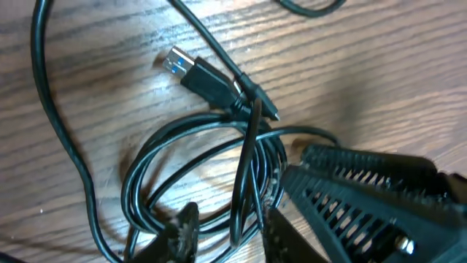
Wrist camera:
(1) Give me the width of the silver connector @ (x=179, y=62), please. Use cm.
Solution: 1.4
